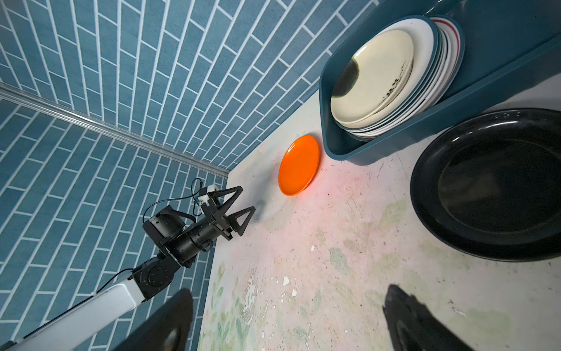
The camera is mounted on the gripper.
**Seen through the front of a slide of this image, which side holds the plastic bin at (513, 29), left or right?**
right

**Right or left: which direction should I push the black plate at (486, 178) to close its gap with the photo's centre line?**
left

